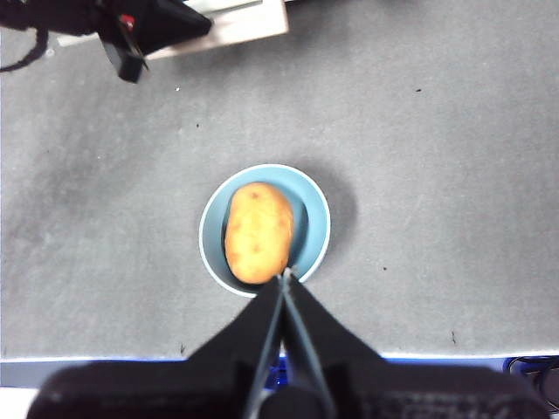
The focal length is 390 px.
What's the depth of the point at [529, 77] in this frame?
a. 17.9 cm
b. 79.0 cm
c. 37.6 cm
c.
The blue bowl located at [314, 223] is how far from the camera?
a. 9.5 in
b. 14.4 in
b.
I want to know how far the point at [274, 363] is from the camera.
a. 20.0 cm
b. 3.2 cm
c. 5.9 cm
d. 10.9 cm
d.
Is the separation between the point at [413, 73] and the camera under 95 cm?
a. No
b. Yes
b.
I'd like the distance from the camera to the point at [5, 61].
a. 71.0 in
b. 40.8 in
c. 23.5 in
c.
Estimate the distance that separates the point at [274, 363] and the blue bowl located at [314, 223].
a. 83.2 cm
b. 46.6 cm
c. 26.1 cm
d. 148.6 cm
c.
